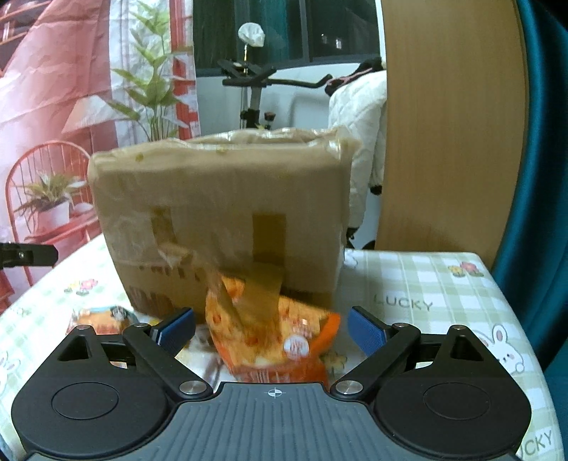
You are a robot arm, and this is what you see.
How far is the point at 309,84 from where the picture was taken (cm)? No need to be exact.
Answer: 115cm.
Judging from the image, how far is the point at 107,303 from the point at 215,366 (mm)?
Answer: About 244mm apart.
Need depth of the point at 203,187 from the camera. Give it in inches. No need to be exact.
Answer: 8in from the camera.
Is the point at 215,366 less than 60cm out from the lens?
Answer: Yes.
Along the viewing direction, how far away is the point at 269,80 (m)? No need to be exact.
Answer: I'd say 1.19m.
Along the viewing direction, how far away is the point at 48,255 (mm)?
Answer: 168mm.
